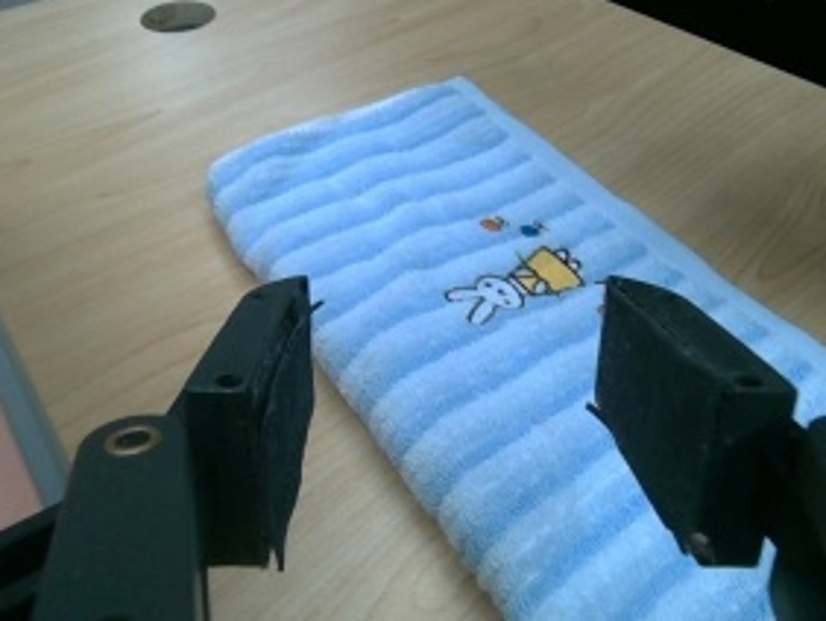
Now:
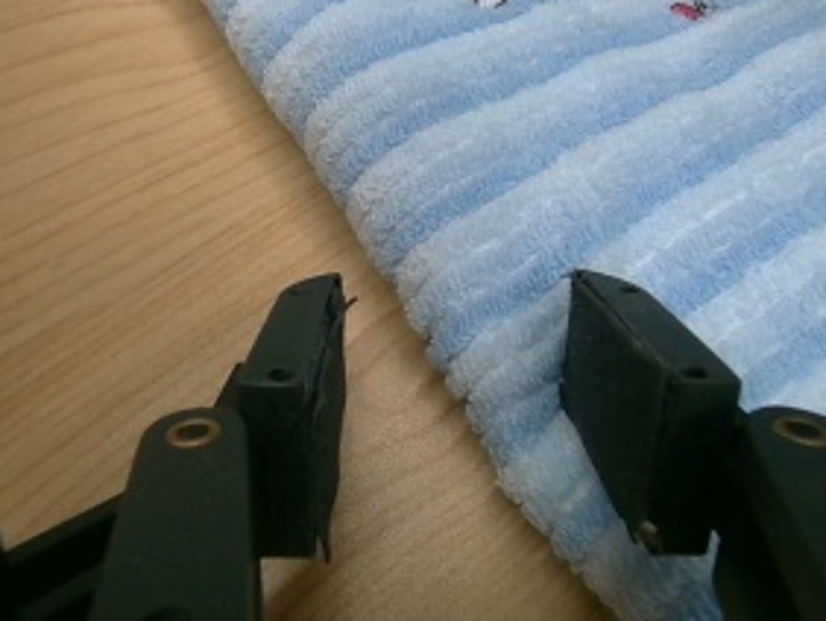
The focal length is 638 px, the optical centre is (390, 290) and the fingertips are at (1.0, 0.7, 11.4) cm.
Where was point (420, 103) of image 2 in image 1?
[440, 399]
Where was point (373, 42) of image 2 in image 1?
[408, 359]
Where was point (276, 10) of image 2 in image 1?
[344, 336]
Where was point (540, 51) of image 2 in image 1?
[514, 354]
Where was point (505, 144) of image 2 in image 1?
[495, 422]
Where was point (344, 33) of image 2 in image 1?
[389, 352]
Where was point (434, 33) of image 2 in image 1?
[446, 348]
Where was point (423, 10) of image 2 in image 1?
[437, 331]
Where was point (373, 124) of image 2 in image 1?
[412, 415]
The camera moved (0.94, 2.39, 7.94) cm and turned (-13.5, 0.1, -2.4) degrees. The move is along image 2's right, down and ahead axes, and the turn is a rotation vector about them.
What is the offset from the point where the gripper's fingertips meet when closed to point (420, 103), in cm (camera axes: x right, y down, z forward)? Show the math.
Match in image 1: (440, 399)
Lens distortion: small
Corrected for the turn = (440, 399) rotated by (13.5, -0.1, 2.4) degrees = (437, 250)
Disparity in y = 250 - 103 = 147 px
Pixels from centre = 250 - 290 = -40 px
Depth = (focal length * move down - pixels from centre * move ahead) / disparity = (638 * 2.39 - (-40) * 7.94) / 147 = (1524.82 - (-317.6)) / 147 = 1842.42 / 147 = 12.5 cm
Right of the camera = (x - centre x) * depth / focal length = (420 - 390) * 12.5 / 638 = 0.6 cm
Down from the camera = (y - centre y) * depth / focal length = (103 - 290) * 12.5 / 638 = -3.7 cm
Offset = (right, down, depth) - fingertips = (0.6, -3.7, 12.5) - (1.0, 0.7, 11.4) = (-0.4, -4.4, 1.1) cm
Is that point where the fingertips would close? no
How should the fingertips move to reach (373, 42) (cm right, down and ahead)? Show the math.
Match in image 1: (408, 359)
Lens distortion: small
Corrected for the turn = (408, 359) rotated by (13.5, -0.1, 2.4) degrees = (407, 209)
Disparity in y = 209 - 42 = 167 px
Pixels from centre = 209 - 290 = -81 px
Depth = (focal length * move down - pixels from centre * move ahead) / disparity = (638 * 2.39 - (-81) * 7.94) / 167 = (1524.82 - (-643.14)) / 167 = 2167.96 / 167 = 13.0 cm
Right of the camera = (x - centre x) * depth / focal length = (373 - 390) * 13.0 / 638 = -0.3 cm
Down from the camera = (y - centre y) * depth / focal length = (42 - 290) * 13.0 / 638 = -5.1 cm
Offset = (right, down, depth) - fingertips = (-0.3, -5.1, 13.0) - (1.0, 0.7, 11.4) = (-1.3, -5.8, 1.6) cm
Is that point where the fingertips would close? no
